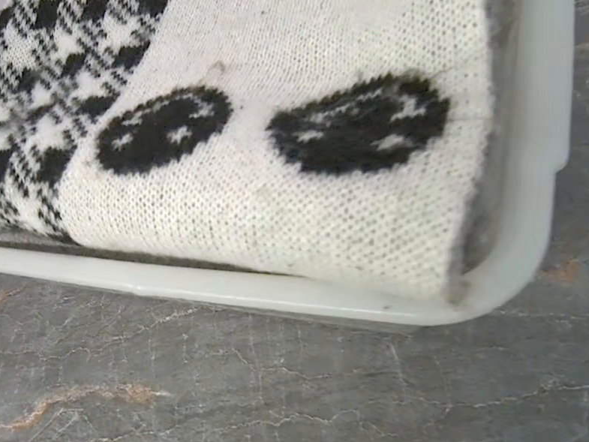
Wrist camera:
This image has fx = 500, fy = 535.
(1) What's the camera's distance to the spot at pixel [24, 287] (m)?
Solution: 0.363 m
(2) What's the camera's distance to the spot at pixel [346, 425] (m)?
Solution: 0.269 m
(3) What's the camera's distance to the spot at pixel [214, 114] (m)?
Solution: 0.239 m
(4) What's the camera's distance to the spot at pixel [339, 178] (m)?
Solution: 0.185 m
